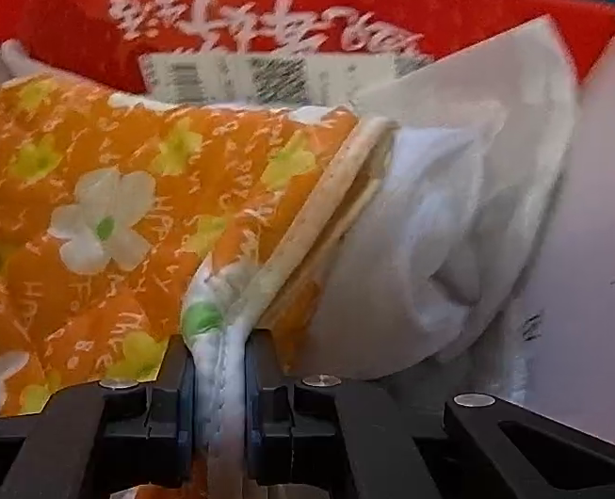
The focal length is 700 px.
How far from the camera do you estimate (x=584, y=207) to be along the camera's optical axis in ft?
0.667

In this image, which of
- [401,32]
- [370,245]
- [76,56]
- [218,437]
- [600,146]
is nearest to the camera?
[218,437]

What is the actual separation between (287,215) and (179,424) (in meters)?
0.063

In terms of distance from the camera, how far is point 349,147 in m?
0.170

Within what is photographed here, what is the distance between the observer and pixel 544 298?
204mm

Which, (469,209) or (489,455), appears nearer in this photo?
(489,455)

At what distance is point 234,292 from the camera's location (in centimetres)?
13.5

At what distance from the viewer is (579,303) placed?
0.180 m

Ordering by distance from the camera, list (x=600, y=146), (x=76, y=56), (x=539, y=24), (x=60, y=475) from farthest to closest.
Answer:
1. (x=76, y=56)
2. (x=539, y=24)
3. (x=600, y=146)
4. (x=60, y=475)

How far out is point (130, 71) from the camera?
302 millimetres

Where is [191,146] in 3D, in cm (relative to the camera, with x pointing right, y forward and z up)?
(-3.2, 19.5, 2.9)

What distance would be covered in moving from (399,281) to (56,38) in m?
0.223

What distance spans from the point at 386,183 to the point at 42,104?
128 millimetres

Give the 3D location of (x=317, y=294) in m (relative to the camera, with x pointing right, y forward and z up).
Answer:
(0.002, 0.152, -0.010)

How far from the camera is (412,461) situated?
7.8 centimetres

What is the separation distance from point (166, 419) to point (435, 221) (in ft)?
0.349

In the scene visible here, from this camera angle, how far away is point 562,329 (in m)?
0.183

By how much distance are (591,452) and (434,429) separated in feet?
0.071

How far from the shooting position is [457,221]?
19.4cm

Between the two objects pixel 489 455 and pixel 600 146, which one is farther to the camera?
pixel 600 146

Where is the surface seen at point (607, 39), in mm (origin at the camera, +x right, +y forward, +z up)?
(110, 228, 72)

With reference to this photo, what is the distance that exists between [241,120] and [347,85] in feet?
0.304

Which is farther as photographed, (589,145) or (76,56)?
(76,56)
